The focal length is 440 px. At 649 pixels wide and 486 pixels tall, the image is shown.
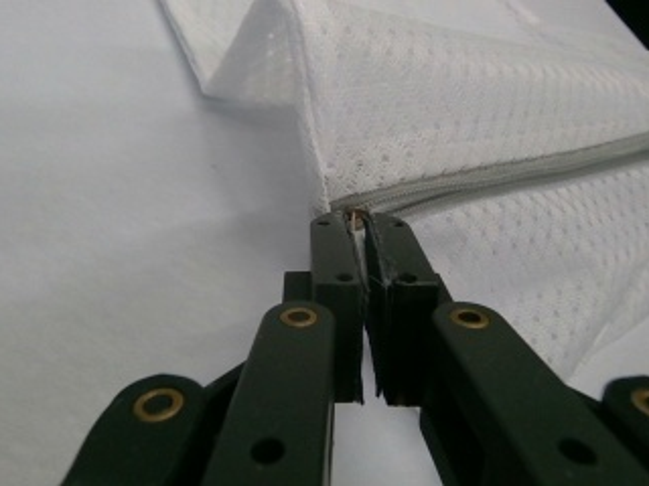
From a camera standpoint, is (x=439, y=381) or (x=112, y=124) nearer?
(x=439, y=381)

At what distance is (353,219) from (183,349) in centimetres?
5.7

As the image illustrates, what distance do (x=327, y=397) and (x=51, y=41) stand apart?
149 millimetres

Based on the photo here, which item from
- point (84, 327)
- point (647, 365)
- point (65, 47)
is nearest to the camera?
point (84, 327)

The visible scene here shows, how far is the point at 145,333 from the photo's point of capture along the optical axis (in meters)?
0.113

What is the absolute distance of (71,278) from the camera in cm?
11.1

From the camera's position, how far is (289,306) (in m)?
0.075

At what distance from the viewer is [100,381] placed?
104mm

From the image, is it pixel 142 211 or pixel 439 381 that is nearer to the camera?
pixel 439 381

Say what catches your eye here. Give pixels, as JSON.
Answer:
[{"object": "zip", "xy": [540, 167]}]

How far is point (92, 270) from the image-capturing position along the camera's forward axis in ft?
0.375

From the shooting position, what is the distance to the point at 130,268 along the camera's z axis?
0.119 m

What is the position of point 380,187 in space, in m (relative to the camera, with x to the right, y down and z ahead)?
(0.017, -0.017, 0.139)

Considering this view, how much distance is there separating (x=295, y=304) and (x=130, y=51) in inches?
4.96

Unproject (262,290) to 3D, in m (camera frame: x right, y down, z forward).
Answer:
(-0.019, 0.015, 0.134)

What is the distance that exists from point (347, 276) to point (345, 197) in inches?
2.09

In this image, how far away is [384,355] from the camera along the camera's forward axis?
0.267ft

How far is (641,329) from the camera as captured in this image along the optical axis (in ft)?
0.716
